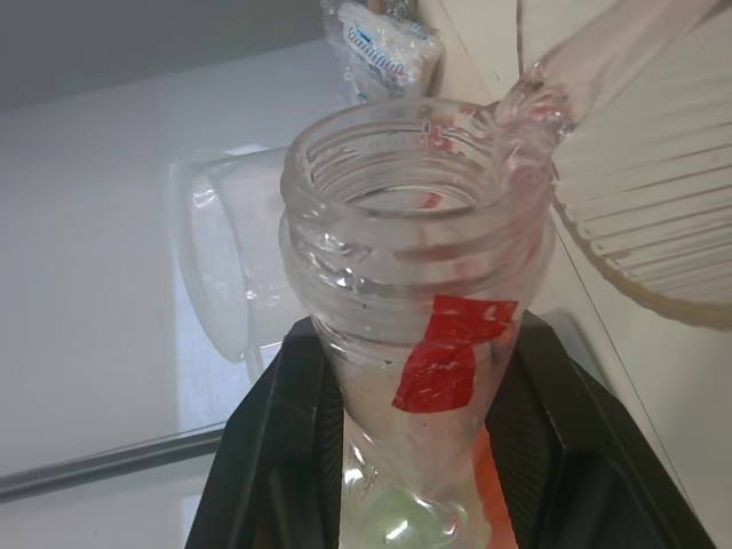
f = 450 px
1. Tell me the distance from the viewpoint to the spot at pixel <416, 88>. [inches]
18.8 inches
2. How do the spot at pixel <470, 398> and the spot at pixel <384, 39> compare, which is closer to the camera?
the spot at pixel <470, 398>
3. distance from camera to the spot at pixel <609, 413>, in inches?
2.5 inches
4. Now find how far the spot at pixel <416, 88> is from the spot at pixel <320, 411>. [inches]
18.6 inches
5. How far off is the spot at pixel <493, 367> from whoever took this picture, in inches?
2.6 inches
6. How much distance separates the camera from the spot at pixel <320, 411>, in inches?
2.4 inches
